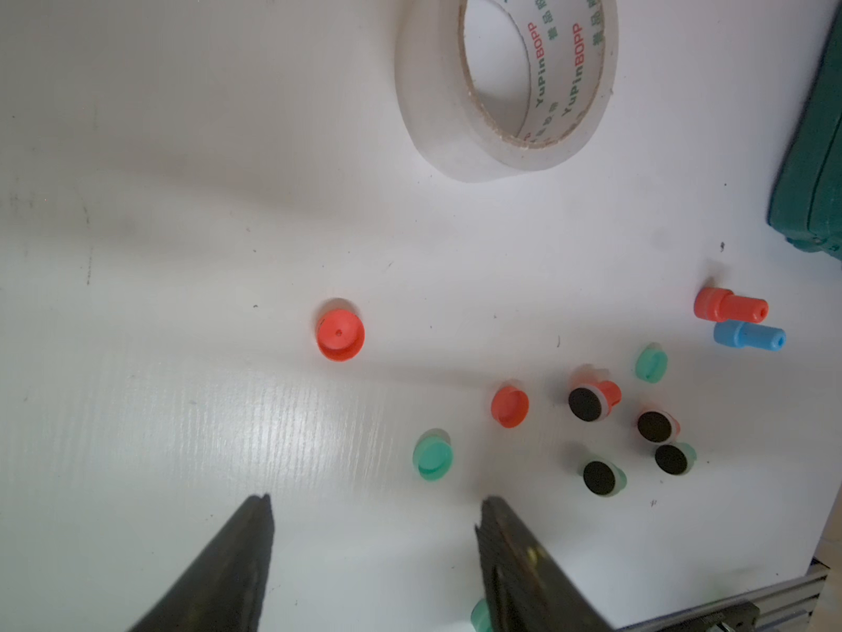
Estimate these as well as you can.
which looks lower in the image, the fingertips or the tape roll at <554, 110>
The fingertips are lower in the image.
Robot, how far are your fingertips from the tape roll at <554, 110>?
7.9 in.
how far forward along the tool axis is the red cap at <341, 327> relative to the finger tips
Estimated 4.2 in.
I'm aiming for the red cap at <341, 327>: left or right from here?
It's left for the red cap at <341, 327>.
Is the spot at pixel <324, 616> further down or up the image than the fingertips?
The spot at pixel <324, 616> is further down in the image.
